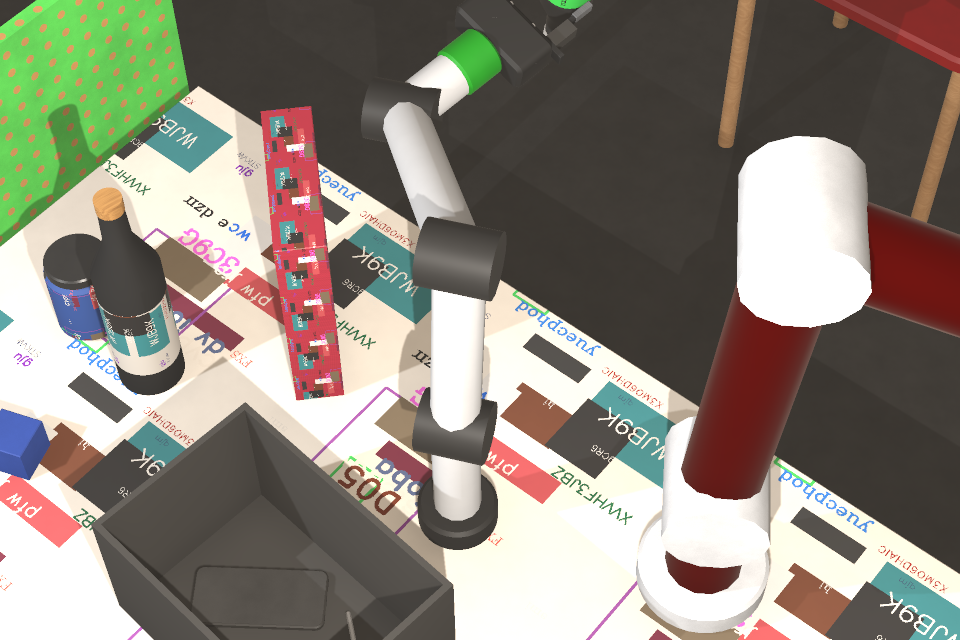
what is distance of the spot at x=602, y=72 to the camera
3.38 metres.

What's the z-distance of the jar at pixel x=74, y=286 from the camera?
2.05 metres.

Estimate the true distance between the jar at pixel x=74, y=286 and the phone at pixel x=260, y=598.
0.42 metres.

